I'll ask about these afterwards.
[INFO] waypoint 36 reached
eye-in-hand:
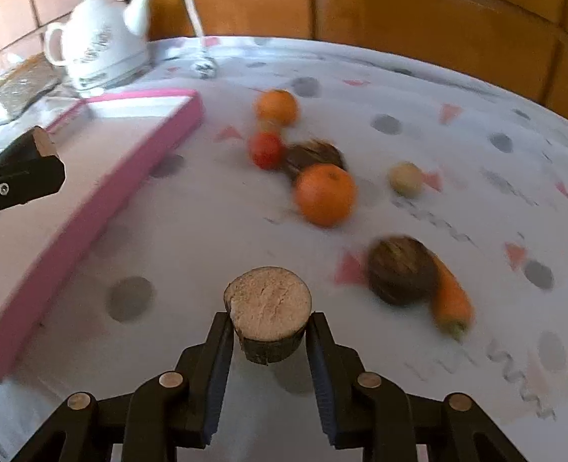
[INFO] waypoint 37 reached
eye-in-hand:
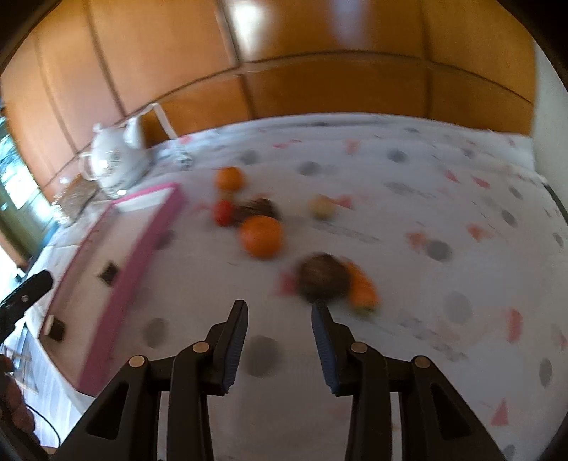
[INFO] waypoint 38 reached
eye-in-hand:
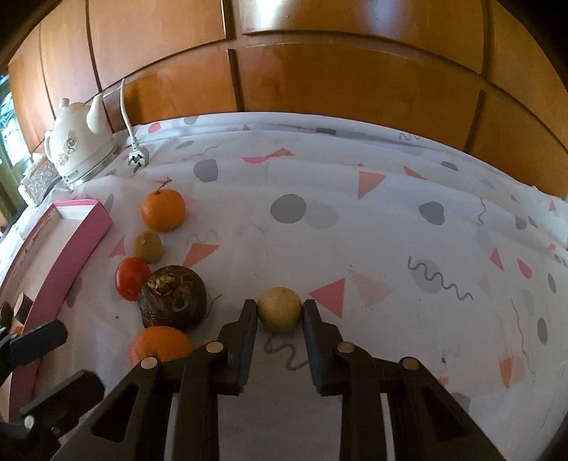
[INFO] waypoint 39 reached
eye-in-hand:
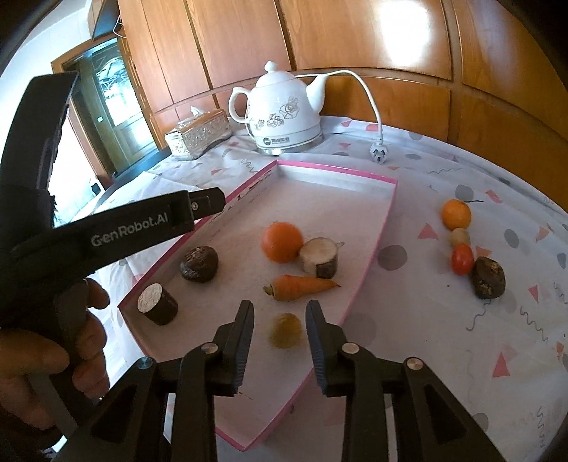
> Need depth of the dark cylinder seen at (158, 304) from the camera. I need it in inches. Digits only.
7
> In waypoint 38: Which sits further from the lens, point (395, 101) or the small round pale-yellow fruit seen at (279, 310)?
point (395, 101)
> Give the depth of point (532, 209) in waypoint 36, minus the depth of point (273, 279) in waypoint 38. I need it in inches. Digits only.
3
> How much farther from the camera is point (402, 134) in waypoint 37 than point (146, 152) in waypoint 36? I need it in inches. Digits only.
4
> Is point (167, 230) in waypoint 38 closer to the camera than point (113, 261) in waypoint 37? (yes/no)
yes
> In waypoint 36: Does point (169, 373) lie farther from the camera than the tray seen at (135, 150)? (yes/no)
no
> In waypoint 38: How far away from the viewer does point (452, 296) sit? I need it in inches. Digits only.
5
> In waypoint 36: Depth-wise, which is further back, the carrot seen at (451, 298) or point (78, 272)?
point (78, 272)
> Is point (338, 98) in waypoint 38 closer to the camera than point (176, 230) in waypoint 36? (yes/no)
no
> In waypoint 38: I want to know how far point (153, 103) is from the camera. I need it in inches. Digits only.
12
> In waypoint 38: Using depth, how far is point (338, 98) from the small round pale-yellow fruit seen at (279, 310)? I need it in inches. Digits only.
12
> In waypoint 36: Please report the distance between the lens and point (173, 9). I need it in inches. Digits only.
17
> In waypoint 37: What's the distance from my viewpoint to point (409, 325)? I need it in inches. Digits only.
5
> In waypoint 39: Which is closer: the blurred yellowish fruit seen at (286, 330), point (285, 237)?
blurred yellowish fruit seen at (286, 330)
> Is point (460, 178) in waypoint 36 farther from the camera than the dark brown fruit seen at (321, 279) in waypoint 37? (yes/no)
yes
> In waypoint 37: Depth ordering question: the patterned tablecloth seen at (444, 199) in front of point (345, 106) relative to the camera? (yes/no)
yes
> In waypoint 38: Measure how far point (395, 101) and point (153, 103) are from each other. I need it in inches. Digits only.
17
